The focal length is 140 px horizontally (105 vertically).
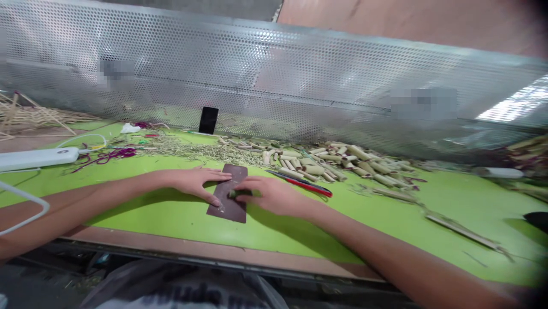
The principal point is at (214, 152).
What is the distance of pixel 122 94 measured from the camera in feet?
2.695

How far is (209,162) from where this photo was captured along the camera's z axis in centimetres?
44.0

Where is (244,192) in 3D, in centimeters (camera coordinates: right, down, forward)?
(6.8, 12.1, 31.0)

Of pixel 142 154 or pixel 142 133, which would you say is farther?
pixel 142 133

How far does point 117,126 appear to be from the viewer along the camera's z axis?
0.621 m

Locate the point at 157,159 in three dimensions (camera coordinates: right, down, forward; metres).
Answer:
(-0.173, 0.030, 0.412)

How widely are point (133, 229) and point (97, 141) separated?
0.446 m

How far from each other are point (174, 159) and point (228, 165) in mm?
173

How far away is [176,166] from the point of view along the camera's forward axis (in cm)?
39.6

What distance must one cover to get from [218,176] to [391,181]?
0.579 m

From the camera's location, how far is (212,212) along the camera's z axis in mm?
268

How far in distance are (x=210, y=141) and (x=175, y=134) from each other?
0.557ft

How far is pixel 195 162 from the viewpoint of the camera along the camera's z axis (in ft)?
1.409

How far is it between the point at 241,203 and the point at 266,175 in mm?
164

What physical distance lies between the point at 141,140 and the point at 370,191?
2.560 feet

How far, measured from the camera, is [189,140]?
591 mm

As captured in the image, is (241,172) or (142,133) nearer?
(241,172)

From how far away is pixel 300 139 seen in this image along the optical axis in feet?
2.471

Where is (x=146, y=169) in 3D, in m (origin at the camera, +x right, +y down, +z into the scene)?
(-0.182, 0.060, 0.361)

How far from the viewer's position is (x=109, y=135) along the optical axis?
507 mm
